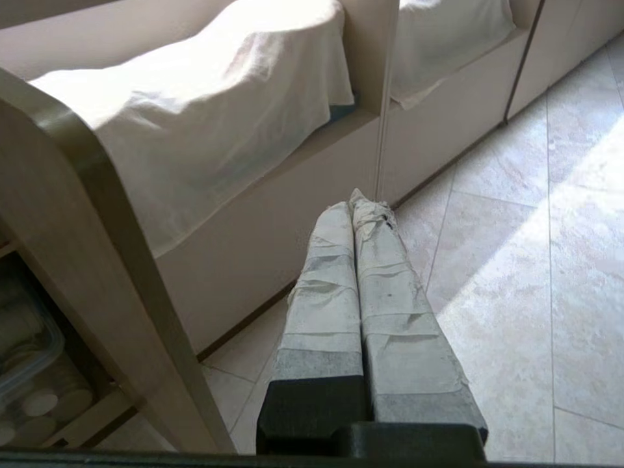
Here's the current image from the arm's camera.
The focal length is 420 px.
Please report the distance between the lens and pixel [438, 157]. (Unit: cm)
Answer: 148.2 centimeters
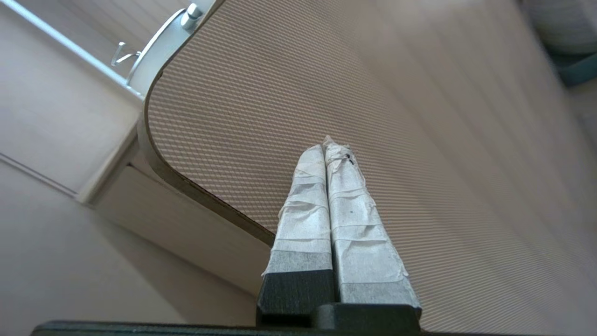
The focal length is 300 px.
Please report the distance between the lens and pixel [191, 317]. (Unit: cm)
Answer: 121.5 centimeters
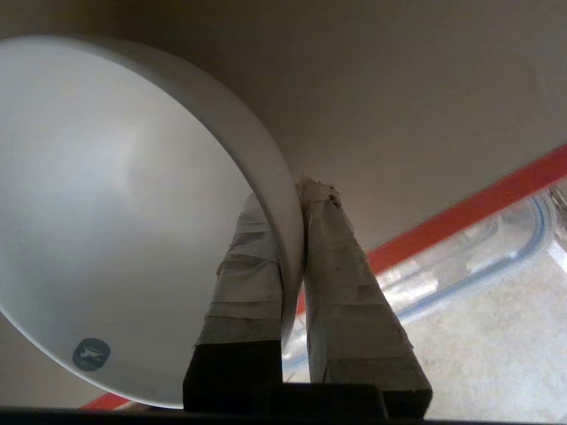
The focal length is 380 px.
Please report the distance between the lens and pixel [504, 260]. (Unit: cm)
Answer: 30.4 centimeters
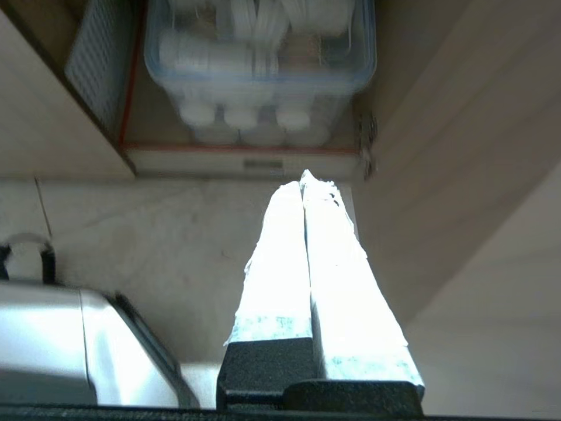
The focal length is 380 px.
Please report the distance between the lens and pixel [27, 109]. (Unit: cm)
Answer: 45.4 centimeters
